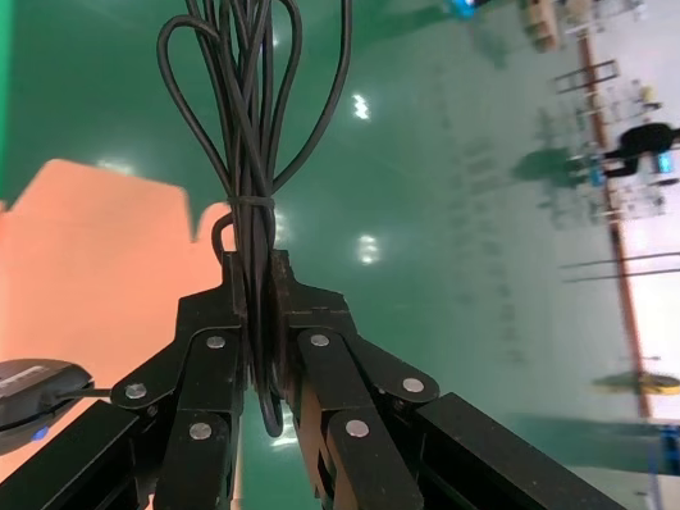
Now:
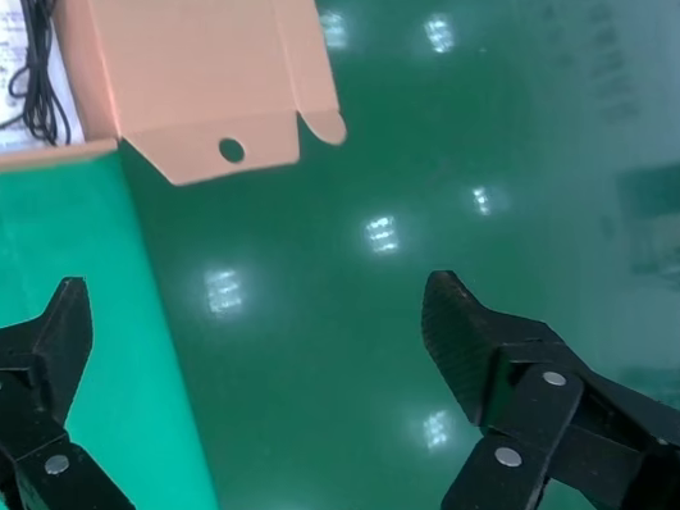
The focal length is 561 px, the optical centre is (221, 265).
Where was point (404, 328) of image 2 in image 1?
out of view
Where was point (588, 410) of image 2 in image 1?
on the gripper
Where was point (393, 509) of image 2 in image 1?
out of view
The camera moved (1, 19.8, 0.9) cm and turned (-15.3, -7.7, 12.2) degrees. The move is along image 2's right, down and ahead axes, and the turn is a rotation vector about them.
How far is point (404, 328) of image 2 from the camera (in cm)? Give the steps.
In image 1: out of view, so can't triangulate
Depth by eye ≈ 68.8 cm
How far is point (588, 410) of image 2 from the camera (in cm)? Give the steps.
In image 1: it moves with the camera, so can't triangulate
Depth by eye ≈ 10.2 cm
